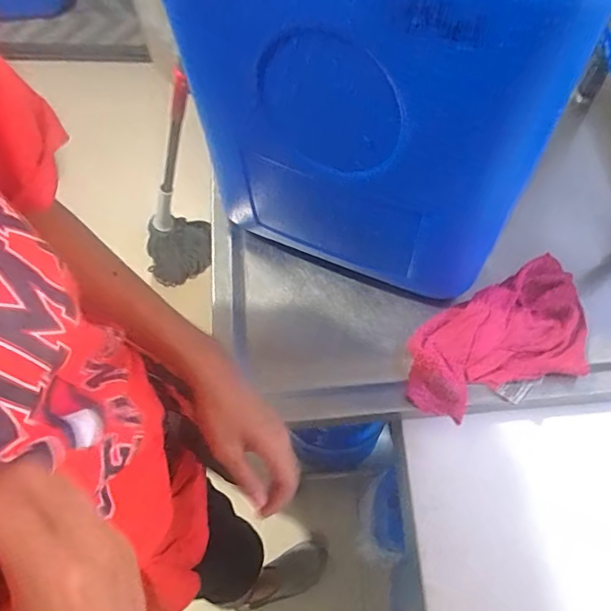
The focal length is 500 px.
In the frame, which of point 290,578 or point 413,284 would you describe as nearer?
point 413,284

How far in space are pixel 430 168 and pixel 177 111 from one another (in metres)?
0.934

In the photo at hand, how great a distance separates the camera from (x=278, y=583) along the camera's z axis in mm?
1211

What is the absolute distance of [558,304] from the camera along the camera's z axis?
1.899 feet

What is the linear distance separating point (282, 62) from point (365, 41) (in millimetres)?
73

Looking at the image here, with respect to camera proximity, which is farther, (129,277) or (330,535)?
(330,535)

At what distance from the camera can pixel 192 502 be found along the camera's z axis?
531 millimetres

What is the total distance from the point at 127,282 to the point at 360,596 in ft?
3.534

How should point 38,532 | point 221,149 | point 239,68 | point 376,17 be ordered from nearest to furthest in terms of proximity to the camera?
point 38,532
point 376,17
point 239,68
point 221,149

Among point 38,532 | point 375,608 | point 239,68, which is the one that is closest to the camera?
point 38,532

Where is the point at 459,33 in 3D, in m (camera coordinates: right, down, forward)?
(0.097, -0.166, 0.325)

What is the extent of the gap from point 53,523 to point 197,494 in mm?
359

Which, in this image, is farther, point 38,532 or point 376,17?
point 376,17

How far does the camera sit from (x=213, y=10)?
1.308ft

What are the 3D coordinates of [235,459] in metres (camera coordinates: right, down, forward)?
(-0.059, 0.134, 0.424)

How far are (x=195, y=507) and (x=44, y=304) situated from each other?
33.3 centimetres

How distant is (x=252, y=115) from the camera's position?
1.499 ft

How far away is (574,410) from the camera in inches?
22.29

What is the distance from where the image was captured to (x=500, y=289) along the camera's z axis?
57.5 cm

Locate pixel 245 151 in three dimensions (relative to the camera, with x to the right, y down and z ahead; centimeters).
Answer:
(-5.5, -14.3, 50.4)

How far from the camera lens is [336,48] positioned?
0.363 metres

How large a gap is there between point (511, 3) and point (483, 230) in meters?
0.193

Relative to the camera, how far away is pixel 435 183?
1.382 feet
